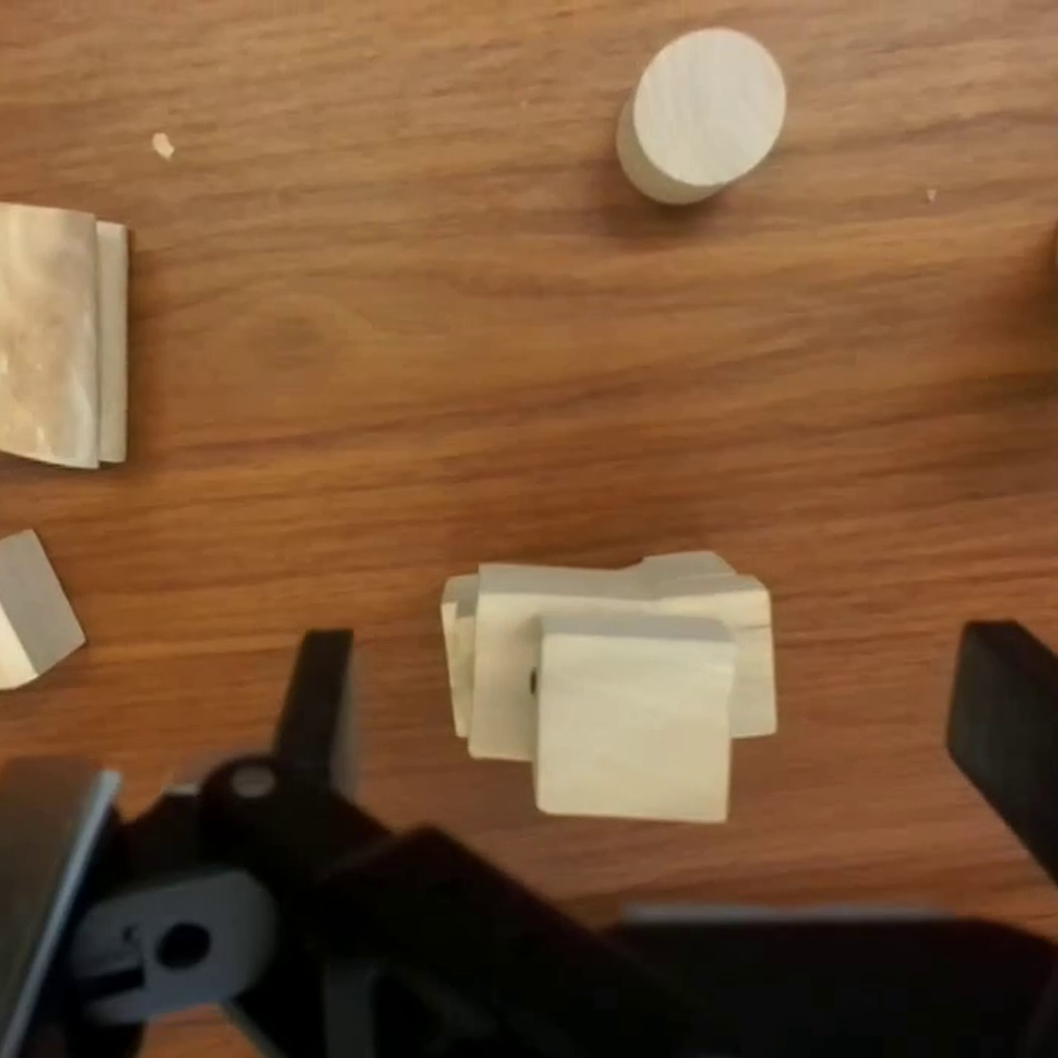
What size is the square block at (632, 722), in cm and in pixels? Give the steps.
Physical size ≈ 3.3 cm
Endpoints: (627, 818), (639, 614)
Size in the image = √((639 − 627)² + (818 − 614)²) = 204 px
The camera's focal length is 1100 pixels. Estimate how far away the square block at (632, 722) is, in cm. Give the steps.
Depth = focal length × physical size / size in the image = 1100 × 3.3 / 204 = 17.8 cm
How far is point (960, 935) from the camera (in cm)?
9.3
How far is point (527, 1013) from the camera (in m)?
0.077
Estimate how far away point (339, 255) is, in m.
0.250
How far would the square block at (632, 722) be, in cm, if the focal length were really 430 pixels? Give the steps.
Depth = focal length × physical size / size in the image = 430 × 3.3 / 204 = 7.0 cm
